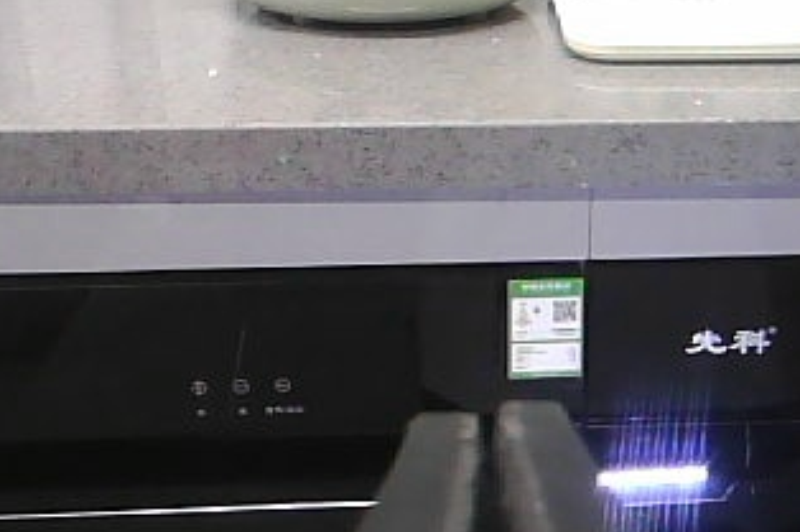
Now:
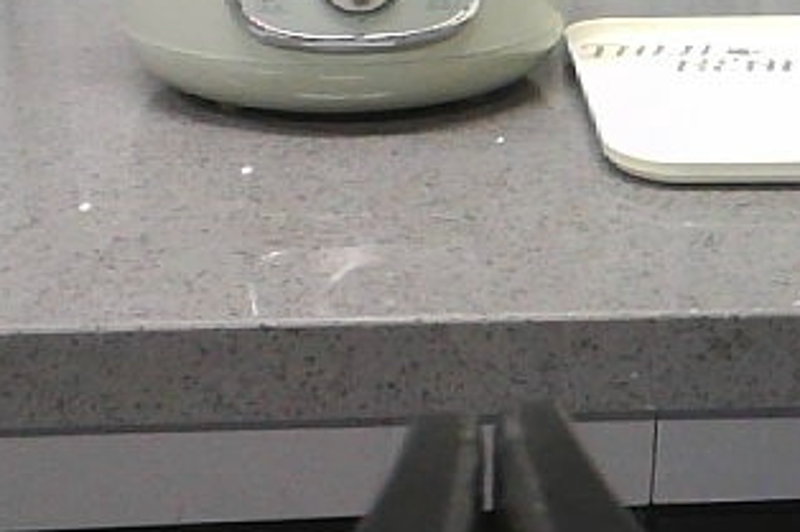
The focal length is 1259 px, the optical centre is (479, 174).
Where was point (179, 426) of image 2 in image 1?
[283, 194]
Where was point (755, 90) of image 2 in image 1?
[683, 11]
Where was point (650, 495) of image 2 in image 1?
[589, 252]
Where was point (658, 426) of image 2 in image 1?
[593, 204]
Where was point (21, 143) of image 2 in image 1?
[159, 41]
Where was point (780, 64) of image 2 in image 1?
out of view
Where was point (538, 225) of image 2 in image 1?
[516, 82]
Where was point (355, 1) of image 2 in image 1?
out of view
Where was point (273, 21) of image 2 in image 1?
out of view
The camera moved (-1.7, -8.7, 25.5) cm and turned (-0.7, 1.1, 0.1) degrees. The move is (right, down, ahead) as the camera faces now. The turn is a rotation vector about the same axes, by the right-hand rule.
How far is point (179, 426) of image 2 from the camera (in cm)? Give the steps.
In image 1: (283, 194)
Lens distortion: small
Corrected for the turn = (283, 194) rotated by (0.7, -1.1, -0.1) degrees = (258, 179)
Parallax in y = 179 - 426 = -247 px
Pixels from centre = 179 - 174 = 5 px
Depth = (focal length * move down - pixels from centre * move ahead) / parallax = (1259 * (-8.7) - 5 * 25.5) / (-247) = (-10953.3 - 127.5) / (-247) = -11080.8 / (-247) = 44.9 cm
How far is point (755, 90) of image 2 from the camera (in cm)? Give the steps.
In image 1: (683, 11)
Lens distortion: small
Corrected for the turn = (683, 11) rotated by (0.7, -1.1, -0.1) degrees = (658, -5)
Parallax in x = 658 - 755 = -97 px
Pixels from centre = 658 - 479 = 179 px
Depth = (focal length * move right - pixels from centre * move ahead) / parallax = (1259 * (-1.7) - 179 * 25.5) / (-97) = (-2140.3 - 4564.5) / (-97) = -6704.8 / (-97) = 69.1 cm
